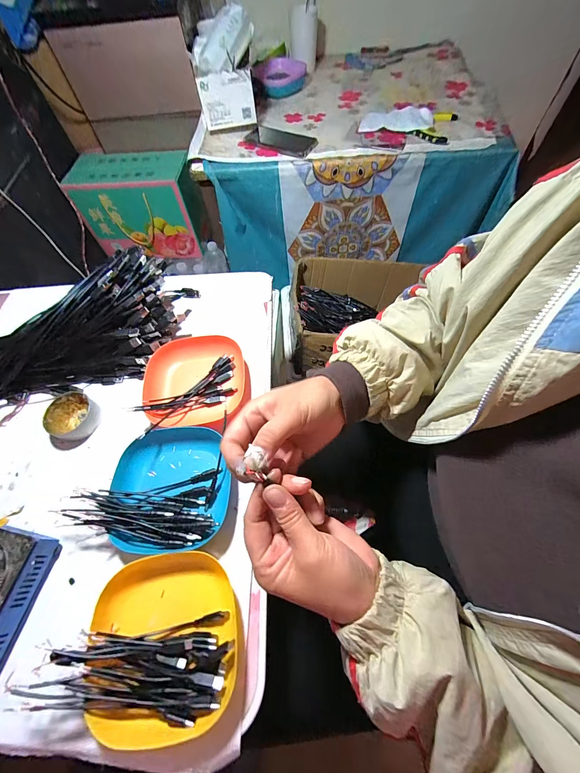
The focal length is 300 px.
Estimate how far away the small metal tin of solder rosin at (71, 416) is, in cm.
42.0
